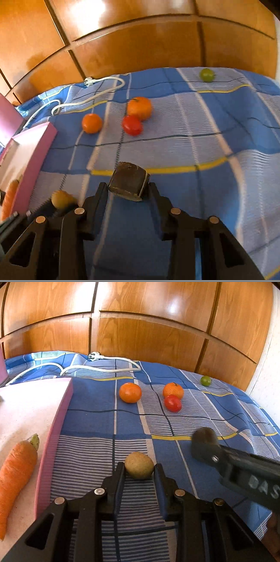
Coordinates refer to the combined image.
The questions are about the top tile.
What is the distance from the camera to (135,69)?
37.0 centimetres

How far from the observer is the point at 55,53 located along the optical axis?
0.306 metres

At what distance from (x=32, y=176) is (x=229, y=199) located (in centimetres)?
26.8

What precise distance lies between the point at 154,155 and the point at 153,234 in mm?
88

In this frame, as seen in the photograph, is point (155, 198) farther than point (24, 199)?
No

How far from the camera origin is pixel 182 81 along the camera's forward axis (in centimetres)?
26.4

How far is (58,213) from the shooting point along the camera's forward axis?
0.323ft

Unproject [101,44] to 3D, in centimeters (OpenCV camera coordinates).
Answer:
(-10.5, -28.7, 30.6)

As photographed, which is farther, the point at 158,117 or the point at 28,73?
the point at 28,73

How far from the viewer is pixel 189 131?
17.0cm

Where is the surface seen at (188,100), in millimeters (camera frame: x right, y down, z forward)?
(86, -69, 215)

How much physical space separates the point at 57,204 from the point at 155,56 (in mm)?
414

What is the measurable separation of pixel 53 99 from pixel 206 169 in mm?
508

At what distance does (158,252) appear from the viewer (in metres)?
0.082

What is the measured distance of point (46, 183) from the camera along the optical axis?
157 millimetres

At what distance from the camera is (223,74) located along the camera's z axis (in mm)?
272

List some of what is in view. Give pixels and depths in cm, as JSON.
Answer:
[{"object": "dark brown cut chunk", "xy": [128, 183], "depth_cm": 10.8}]

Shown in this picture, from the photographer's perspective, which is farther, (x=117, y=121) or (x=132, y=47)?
(x=132, y=47)
